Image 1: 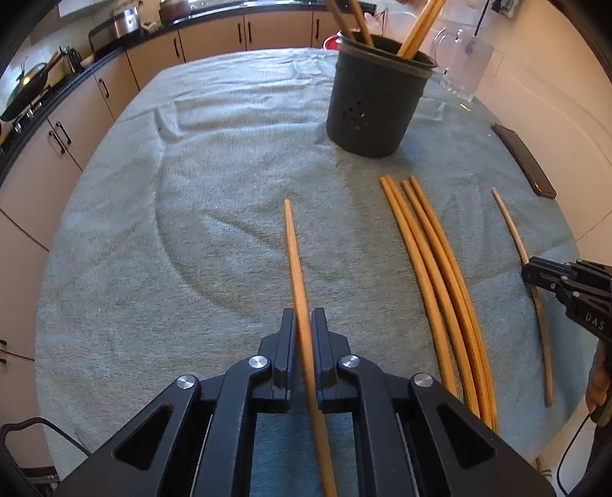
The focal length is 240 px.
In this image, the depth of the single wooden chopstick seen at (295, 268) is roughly 5.5 inches.
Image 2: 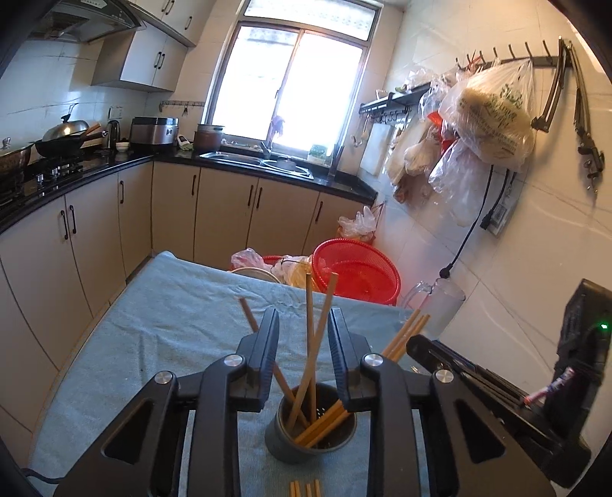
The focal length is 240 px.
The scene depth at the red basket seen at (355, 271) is 37.3 inches.
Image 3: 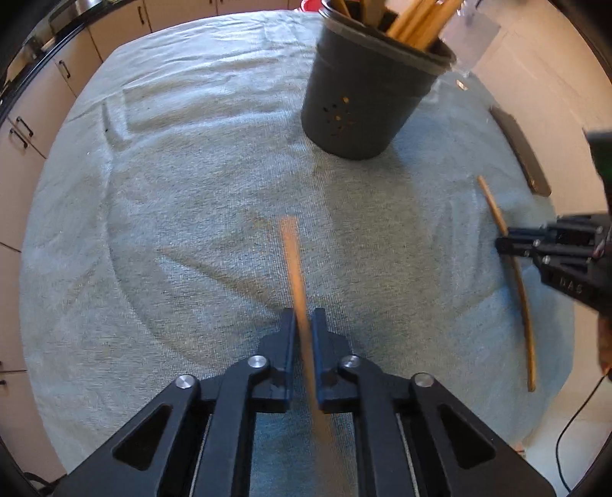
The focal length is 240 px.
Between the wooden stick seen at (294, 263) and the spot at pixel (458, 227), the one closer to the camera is the wooden stick seen at (294, 263).
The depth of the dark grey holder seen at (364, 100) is 4.2 inches.
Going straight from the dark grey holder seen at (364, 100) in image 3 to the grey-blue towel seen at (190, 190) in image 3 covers 4.7 inches.
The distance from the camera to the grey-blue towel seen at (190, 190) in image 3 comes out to 5.5 inches.
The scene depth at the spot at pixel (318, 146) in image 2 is 67.8 inches.
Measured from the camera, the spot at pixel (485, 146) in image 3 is 7.9 inches away.
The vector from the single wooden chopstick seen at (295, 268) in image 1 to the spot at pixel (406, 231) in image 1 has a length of 3.3 inches.
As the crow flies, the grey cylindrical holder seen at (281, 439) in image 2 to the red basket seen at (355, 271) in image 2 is 31.9 inches.
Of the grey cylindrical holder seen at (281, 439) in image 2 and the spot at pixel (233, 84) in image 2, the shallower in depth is the grey cylindrical holder seen at (281, 439) in image 2.
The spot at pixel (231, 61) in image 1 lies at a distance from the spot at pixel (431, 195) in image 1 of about 16.2 inches.
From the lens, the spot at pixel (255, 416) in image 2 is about 9.9 inches away.
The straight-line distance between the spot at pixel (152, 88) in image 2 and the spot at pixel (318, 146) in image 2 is 56.0 inches.
